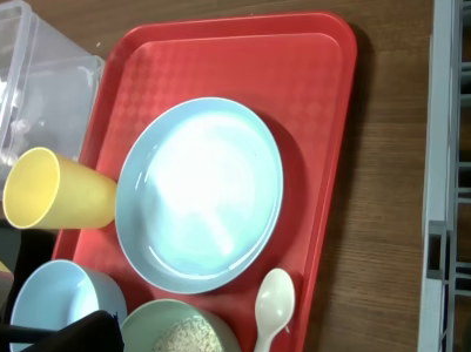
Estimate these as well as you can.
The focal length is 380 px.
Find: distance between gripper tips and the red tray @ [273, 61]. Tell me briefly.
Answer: Distance from the fingertips to the red tray: 32.1 centimeters.
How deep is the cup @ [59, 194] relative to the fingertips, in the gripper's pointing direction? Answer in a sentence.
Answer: Looking down the gripper's axis, the fingertips are behind the cup @ [59, 194] by 22.9 centimeters.
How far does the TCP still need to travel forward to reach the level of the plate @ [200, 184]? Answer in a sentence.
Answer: Ignoring sideways offset, the plate @ [200, 184] is ahead of the fingertips along the gripper's axis by 26.8 centimeters.
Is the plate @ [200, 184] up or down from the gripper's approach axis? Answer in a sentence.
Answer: To aim directly at the plate @ [200, 184], the end effector must shift, in its own frame, down.
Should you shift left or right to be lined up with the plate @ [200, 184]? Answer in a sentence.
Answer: For alignment with the plate @ [200, 184], the direction of travel is left.
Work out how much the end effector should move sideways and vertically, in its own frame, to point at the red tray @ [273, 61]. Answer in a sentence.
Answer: The alignment correction needed for the red tray @ [273, 61] in the gripper frame is 1.7 centimeters left and 3.2 centimeters up.
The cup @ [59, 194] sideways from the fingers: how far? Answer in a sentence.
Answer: To be in line with the cup @ [59, 194], the fingertips should slide 20.3 centimeters left.
